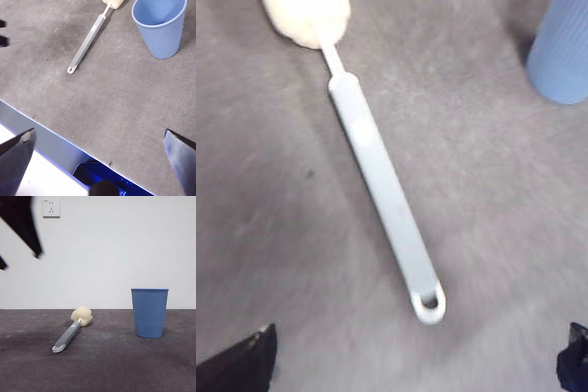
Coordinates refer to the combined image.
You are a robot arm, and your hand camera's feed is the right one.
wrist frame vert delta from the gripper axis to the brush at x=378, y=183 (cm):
up: 0.5
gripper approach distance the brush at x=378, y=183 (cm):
17.4
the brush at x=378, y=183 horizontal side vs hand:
left
